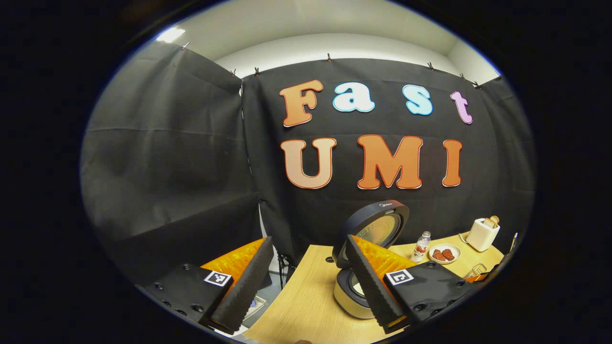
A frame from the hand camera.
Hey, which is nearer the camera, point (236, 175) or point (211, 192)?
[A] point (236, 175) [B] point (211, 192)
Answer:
B
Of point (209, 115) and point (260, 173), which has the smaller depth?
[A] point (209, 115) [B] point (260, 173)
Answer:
A
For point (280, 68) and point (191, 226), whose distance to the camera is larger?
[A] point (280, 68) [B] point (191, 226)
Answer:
A
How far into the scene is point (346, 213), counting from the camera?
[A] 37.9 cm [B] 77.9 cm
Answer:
B
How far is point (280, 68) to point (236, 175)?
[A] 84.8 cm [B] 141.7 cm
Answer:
A
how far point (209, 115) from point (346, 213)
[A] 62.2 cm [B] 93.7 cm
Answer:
B
